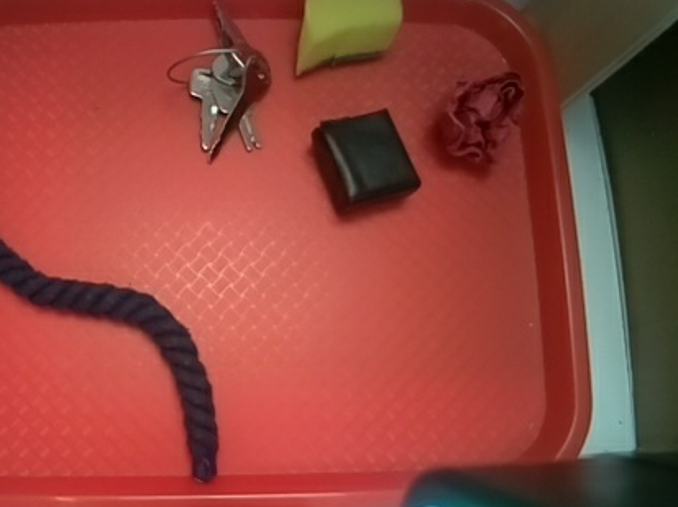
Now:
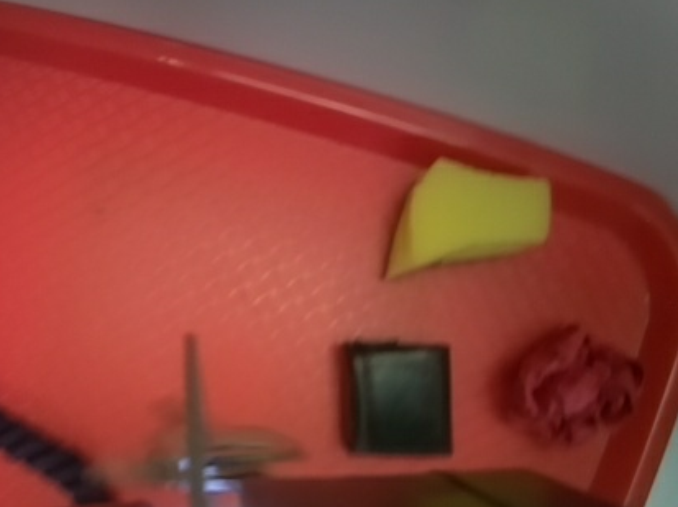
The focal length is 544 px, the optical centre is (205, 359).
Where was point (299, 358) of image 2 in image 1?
[282, 166]
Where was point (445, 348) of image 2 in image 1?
[385, 111]
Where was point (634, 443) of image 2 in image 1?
[542, 148]
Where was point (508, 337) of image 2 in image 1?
[422, 109]
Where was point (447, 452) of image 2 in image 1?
[417, 184]
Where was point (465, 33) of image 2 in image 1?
out of view
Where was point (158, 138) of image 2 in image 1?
[124, 48]
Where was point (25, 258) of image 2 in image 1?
[45, 158]
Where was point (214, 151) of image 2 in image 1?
[168, 45]
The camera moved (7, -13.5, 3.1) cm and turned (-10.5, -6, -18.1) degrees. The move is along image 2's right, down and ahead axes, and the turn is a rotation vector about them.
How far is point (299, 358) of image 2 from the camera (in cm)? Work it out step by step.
Same point in image 1: (282, 166)
Lens distortion: small
Without the rotation = (282, 166) rotated by (10.5, 6, 18.1) degrees = (429, 87)
Shift in y = 87 − 358 = -271 px
Pixels from centre = 87 − 359 = -272 px
Depth = (focal length × move down − pixels from centre × move ahead) / shift = (544 × (-13.5) − (-272) × 3.1) / (-271) = (-7344 − (-843.2)) / (-271) = -6500.8 / (-271) = 24.0 cm
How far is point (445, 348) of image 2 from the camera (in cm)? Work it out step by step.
Same point in image 1: (385, 111)
Lens distortion: small
Without the rotation = (385, 111) rotated by (10.5, 6, 18.1) degrees = (570, 55)
Shift in y = 55 − 348 = -293 px
Pixels from centre = 55 − 359 = -304 px
Depth = (focal length × move down − pixels from centre × move ahead) / shift = (544 × (-13.5) − (-304) × 3.1) / (-293) = (-7344 − (-942.4)) / (-293) = -6401.6 / (-293) = 21.8 cm
